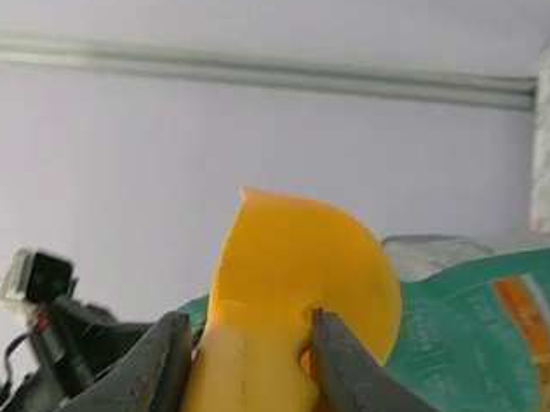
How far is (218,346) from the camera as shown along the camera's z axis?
0.136m

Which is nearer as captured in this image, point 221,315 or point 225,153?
point 221,315

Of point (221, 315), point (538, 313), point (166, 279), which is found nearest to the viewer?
point (221, 315)

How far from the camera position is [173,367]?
112 millimetres

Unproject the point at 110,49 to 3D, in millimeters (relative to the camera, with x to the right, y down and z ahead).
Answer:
(-210, -199, 962)

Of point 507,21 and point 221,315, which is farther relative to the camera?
point 507,21

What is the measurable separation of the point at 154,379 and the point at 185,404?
11 millimetres

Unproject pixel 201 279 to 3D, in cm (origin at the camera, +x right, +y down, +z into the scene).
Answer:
(-9.2, 9.0, 92.2)

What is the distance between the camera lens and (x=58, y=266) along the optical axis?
57.2cm

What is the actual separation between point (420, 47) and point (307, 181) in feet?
0.685

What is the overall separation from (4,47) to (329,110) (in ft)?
1.404

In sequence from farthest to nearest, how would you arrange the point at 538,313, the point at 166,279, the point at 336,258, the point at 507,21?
the point at 166,279 > the point at 507,21 > the point at 538,313 > the point at 336,258

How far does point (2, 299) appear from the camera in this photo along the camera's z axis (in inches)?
21.81

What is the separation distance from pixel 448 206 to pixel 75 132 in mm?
479

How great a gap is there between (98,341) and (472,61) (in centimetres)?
58.7

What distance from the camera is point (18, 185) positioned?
0.951 meters

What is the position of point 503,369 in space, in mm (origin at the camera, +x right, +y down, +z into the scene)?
(148, 107, 488)

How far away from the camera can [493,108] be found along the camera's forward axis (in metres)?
0.960

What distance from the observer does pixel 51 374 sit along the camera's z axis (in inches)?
19.62

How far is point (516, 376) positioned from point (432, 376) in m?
0.065

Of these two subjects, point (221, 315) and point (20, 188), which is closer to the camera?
point (221, 315)

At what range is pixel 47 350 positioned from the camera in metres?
0.508

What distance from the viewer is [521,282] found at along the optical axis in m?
0.523
